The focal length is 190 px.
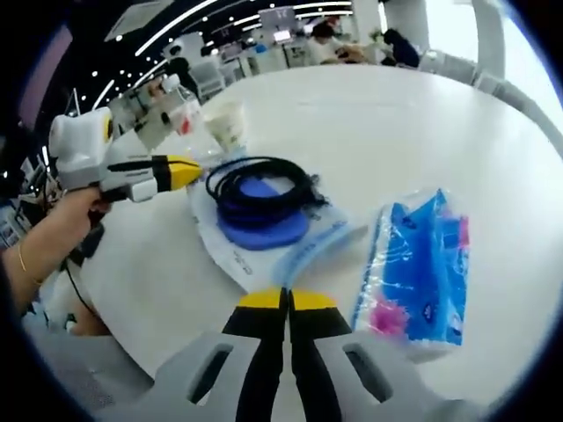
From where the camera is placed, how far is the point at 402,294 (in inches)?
4.31

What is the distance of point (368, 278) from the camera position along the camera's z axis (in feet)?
0.450

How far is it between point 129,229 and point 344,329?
36.5 cm

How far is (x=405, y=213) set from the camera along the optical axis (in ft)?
0.488

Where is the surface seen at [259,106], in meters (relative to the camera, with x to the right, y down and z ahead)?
(-0.071, -0.269, 0.445)

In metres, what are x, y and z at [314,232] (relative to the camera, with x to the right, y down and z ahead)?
(0.025, 0.022, 0.161)

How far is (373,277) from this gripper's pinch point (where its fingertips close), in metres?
0.063

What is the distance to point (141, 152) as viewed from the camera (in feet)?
4.642

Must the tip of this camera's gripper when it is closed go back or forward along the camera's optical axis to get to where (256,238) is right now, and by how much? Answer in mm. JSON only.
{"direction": "forward", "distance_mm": 39}

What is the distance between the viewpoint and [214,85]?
216.2 centimetres

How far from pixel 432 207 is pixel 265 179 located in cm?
18.2

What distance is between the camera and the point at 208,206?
205mm

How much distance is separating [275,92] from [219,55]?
3.097 meters

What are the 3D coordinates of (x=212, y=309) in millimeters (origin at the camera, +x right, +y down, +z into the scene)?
(-69, 96, 147)

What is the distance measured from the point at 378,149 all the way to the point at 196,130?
297mm

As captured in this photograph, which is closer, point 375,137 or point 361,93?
point 375,137

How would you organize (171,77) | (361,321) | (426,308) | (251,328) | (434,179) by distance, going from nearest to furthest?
(251,328), (426,308), (361,321), (434,179), (171,77)

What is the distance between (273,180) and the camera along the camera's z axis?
216mm

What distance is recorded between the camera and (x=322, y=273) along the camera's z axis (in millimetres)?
150

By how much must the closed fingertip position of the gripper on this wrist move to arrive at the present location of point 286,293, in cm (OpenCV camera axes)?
(-1.1, -0.2, -2.1)

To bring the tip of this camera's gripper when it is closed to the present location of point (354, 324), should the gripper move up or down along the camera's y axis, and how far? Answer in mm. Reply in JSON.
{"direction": "down", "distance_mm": 35}

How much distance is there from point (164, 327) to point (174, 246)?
0.344 ft

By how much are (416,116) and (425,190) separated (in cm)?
22.4

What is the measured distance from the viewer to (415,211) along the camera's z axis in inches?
5.62

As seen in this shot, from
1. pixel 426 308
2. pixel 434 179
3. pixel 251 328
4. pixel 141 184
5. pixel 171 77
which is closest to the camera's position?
pixel 251 328

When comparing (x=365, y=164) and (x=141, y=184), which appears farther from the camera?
(x=365, y=164)

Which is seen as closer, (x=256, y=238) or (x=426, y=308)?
(x=426, y=308)
